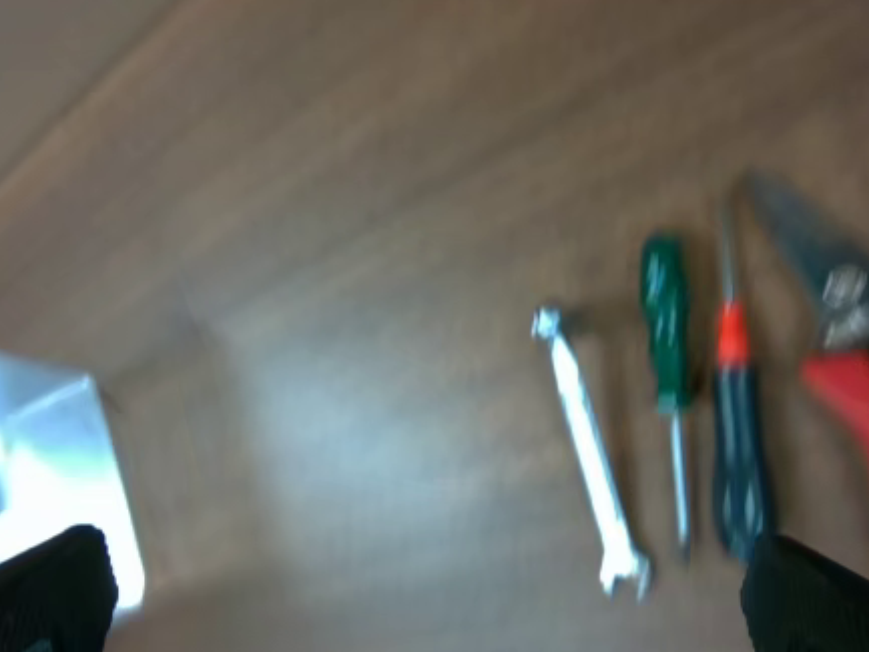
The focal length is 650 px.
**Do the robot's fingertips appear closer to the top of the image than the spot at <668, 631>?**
yes

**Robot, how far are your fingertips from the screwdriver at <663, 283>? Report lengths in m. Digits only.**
0.201

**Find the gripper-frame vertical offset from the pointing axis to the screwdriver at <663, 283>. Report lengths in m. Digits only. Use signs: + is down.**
0.024

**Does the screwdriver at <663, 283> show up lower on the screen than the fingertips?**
no

